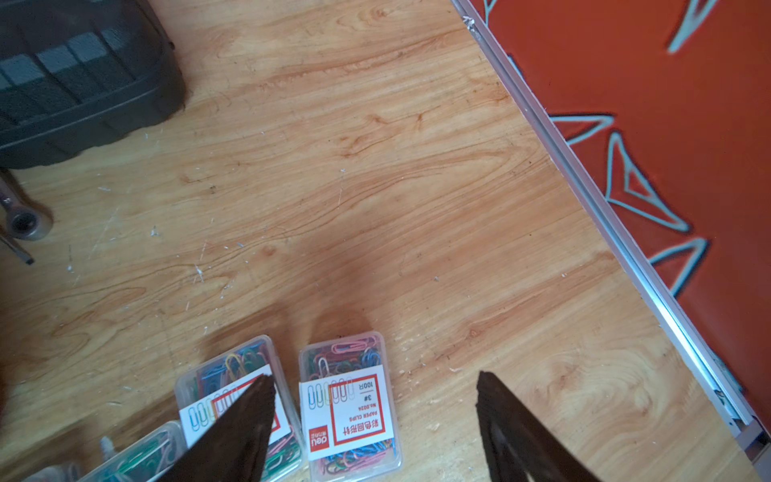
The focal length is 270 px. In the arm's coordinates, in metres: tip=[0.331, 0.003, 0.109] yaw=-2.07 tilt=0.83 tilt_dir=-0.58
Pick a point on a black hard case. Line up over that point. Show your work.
Black hard case: pixel (79, 79)
Where the gripper would land: (368, 371)
Error right in the picture ≈ -0.177 m
Error up in the picture ≈ 0.149 m
Picture right, in the arm's axes = (cos(yaw), sin(yaw)) = (cos(-2.07), sin(-2.07)) = (-0.479, -0.878)
Picture up, in the arm's axes = (-sin(yaw), cos(yaw)) = (0.878, -0.479)
Move = error right × picture right + error up × picture up = -0.177 × (-0.479, -0.878) + 0.149 × (0.878, -0.479) = (0.216, 0.084) m
Target = tip + move = (0.331, 0.003) + (0.216, 0.084) = (0.547, 0.087) m
Length of the move = √(0.216² + 0.084²) = 0.232 m
Lined up to begin with (within 0.02 m)? 0.232 ≥ 0.02, so no
